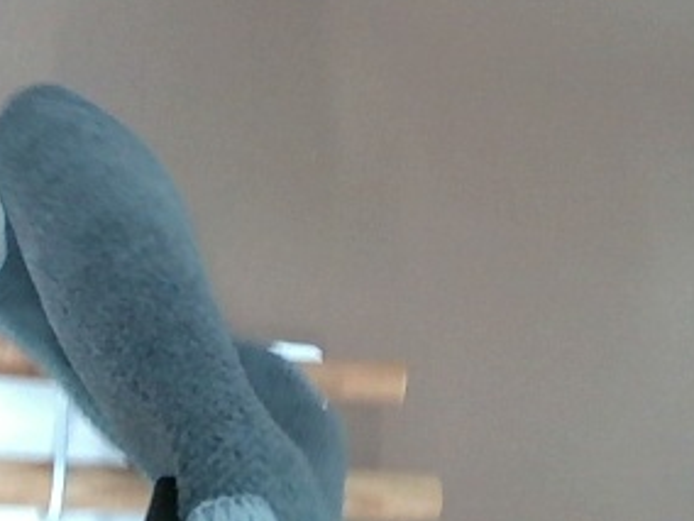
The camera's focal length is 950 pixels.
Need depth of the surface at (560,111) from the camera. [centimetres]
I'd say 52.1 cm.
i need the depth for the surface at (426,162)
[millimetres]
Estimated at 485 mm.
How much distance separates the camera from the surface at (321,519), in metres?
The surface at (321,519) sits about 0.156 m away.
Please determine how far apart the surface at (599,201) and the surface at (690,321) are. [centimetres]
I'd say 7.7 cm.
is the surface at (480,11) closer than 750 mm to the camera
yes
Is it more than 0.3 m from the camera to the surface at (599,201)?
yes
